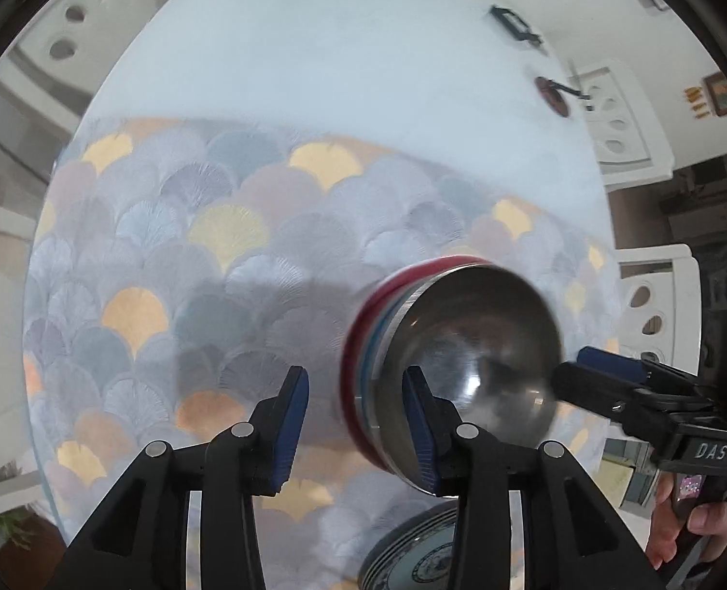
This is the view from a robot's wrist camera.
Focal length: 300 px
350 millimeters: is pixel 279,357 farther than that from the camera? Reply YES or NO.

NO

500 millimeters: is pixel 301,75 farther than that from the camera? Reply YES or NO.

NO

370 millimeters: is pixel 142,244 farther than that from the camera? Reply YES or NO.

NO

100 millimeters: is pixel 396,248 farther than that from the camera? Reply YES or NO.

YES

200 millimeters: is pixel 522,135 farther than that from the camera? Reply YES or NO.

YES

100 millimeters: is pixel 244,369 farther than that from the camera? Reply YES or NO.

YES

